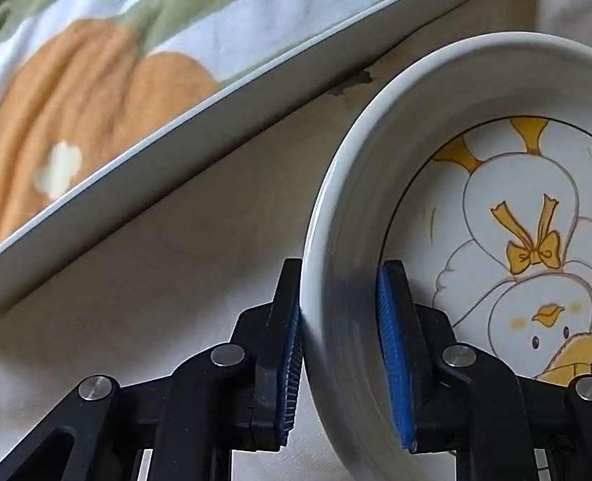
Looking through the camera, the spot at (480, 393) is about 7.1 cm away.
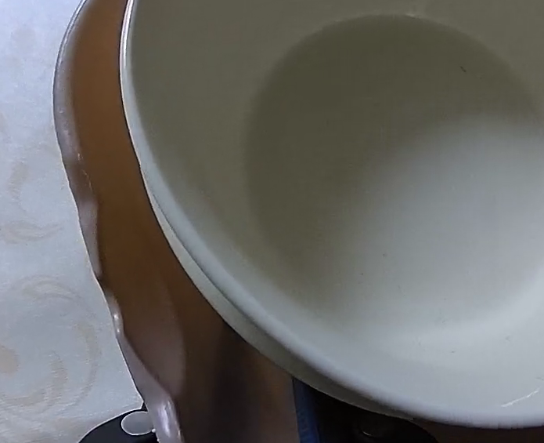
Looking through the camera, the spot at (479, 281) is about 10.3 cm away.
